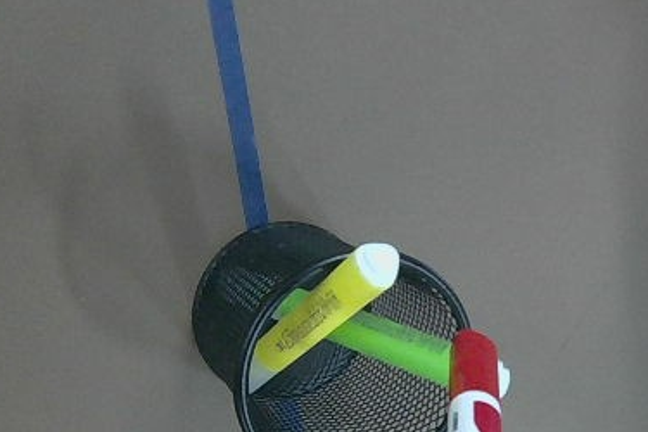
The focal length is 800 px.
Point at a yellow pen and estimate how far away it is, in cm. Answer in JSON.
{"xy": [363, 273], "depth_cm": 25.2}
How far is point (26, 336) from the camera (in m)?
0.322
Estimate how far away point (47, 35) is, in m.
0.298
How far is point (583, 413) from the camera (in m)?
0.460
